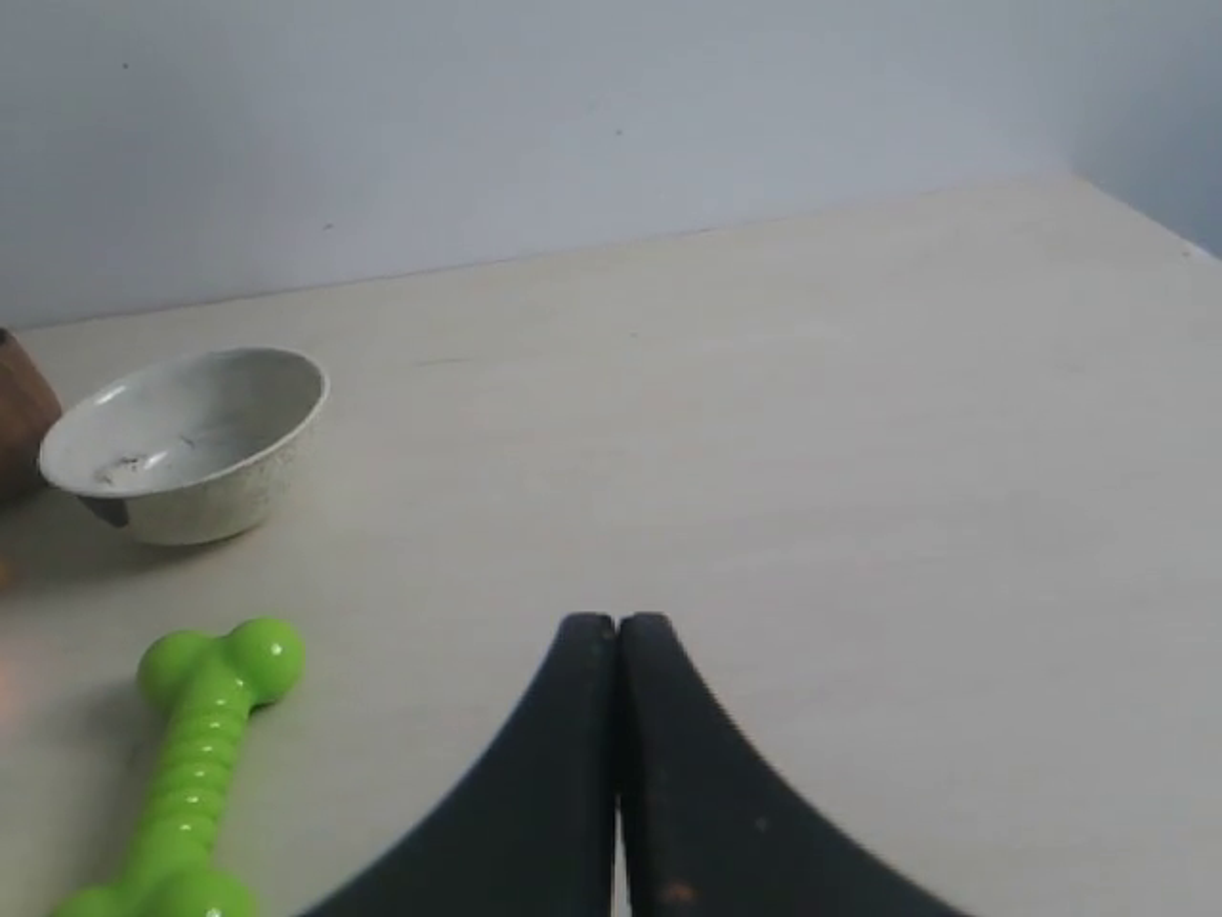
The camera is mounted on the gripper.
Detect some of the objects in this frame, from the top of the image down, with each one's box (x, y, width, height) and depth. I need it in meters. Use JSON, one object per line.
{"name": "white bowl", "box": [40, 348, 288, 196], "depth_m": 0.493}
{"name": "green bone toy", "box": [52, 619, 252, 298], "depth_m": 0.330}

